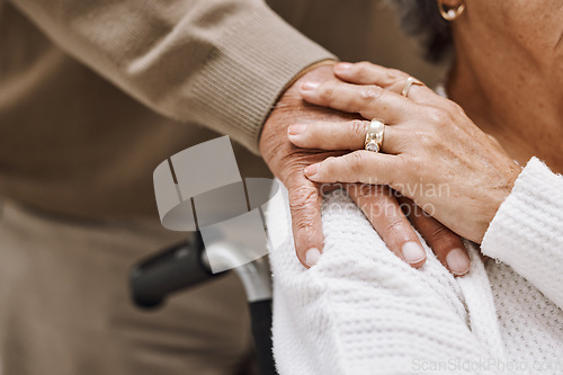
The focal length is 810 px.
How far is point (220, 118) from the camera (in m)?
0.646
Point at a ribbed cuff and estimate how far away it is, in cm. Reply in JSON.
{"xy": [251, 73], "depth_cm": 62.7}
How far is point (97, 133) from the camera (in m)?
0.839
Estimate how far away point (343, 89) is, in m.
0.595
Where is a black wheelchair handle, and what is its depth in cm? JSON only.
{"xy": [169, 273], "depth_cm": 71.1}
